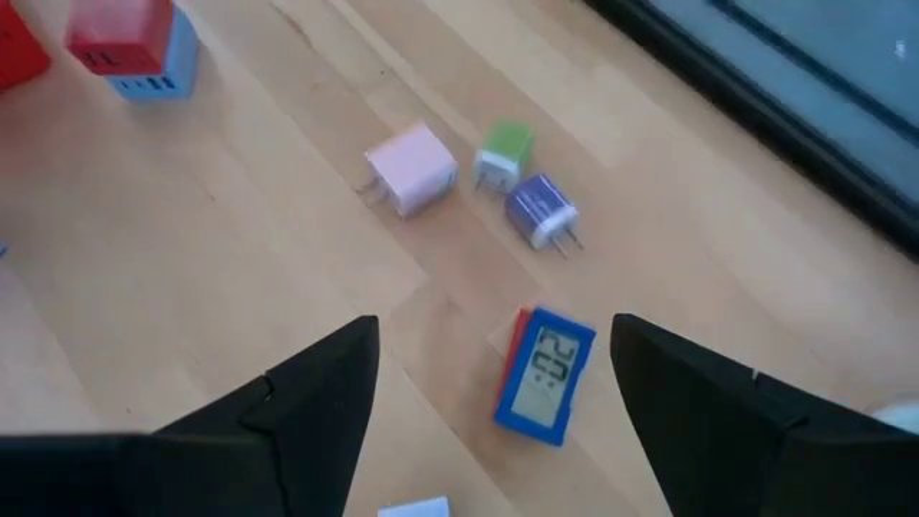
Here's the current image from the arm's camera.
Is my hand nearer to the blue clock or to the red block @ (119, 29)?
the blue clock

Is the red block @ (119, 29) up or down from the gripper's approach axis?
up

